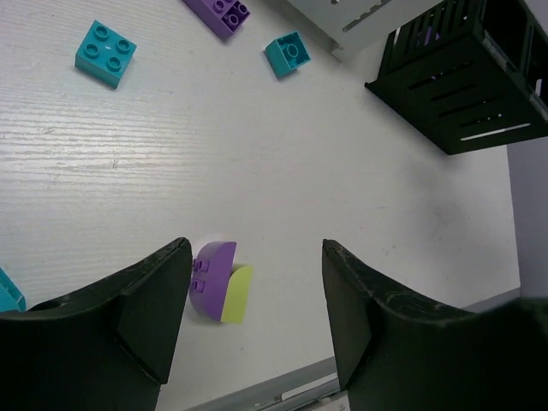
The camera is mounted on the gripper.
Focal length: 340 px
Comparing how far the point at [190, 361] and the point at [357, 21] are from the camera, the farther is the point at [357, 21].
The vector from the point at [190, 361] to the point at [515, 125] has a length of 0.438 meters.
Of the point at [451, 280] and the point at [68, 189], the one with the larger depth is the point at [451, 280].
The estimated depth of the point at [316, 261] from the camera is 0.355 meters.
